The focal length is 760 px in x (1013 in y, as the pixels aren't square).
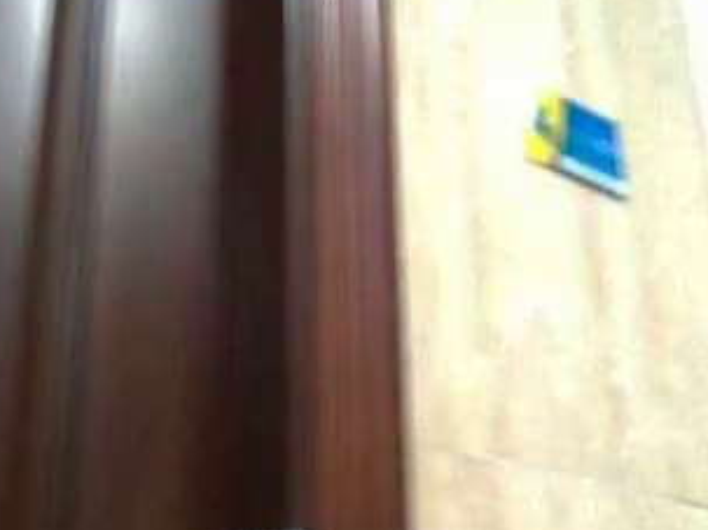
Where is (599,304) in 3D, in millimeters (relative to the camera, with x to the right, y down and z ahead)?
(201, 27, 670)

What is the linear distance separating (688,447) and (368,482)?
0.331m

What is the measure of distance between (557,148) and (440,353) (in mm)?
218

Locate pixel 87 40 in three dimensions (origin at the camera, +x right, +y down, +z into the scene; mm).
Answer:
(-203, -129, 570)

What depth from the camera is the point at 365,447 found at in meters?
0.488

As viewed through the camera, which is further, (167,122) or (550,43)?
(550,43)

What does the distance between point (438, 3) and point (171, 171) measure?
0.260 metres

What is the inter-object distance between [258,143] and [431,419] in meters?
0.199

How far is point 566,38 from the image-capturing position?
0.762m

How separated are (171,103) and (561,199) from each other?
335 mm

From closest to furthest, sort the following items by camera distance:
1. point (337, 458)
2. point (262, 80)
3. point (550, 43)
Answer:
1. point (337, 458)
2. point (262, 80)
3. point (550, 43)

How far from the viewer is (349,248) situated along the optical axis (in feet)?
1.752

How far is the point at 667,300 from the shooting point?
2.370 feet

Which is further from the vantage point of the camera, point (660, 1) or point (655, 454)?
point (660, 1)

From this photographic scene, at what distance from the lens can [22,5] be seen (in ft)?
1.812

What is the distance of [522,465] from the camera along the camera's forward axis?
56.8 centimetres

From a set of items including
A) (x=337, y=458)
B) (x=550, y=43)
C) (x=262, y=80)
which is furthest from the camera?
(x=550, y=43)

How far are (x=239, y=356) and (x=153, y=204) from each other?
0.353 feet

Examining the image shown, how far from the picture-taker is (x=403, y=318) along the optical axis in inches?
20.95

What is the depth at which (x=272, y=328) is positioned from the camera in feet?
1.771

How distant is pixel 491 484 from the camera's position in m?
0.548

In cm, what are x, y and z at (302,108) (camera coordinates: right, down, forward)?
(-3.9, -8.7, 57.7)
